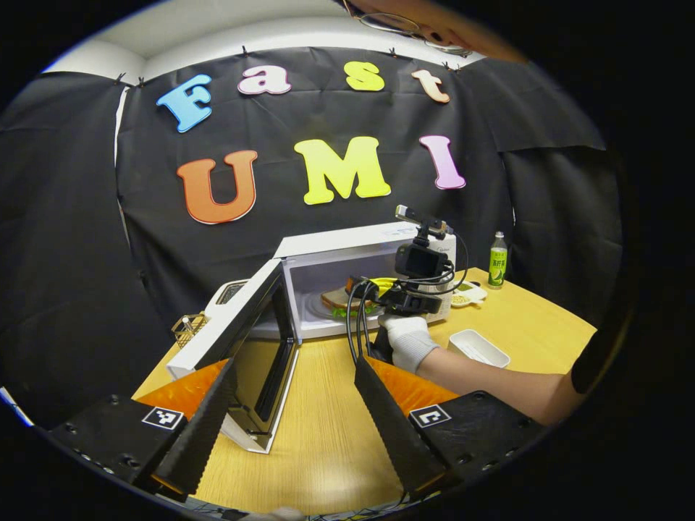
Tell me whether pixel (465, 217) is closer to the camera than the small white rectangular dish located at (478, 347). No
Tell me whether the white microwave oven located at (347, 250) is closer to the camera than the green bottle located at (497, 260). Yes
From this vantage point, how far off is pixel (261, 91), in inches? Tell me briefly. From the lens, pixel (261, 91) is about 25.7in away.
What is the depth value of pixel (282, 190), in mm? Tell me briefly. From the viewpoint of this photo, pixel (282, 190) is 770mm away.
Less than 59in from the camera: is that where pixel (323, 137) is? Yes
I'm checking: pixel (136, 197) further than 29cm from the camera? Yes
